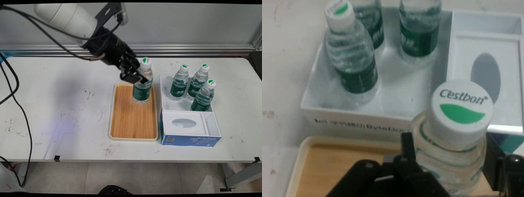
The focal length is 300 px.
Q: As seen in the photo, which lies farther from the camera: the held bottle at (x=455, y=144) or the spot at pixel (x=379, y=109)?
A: My answer is the spot at pixel (x=379, y=109).
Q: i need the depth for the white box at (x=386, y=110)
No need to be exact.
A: Somewhere near 48 centimeters.
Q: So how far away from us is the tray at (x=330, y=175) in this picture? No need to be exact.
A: Approximately 44 centimeters.
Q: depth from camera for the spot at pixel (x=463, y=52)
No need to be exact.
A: Around 44 centimeters.
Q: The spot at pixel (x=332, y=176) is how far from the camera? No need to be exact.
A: That's 44 centimeters.
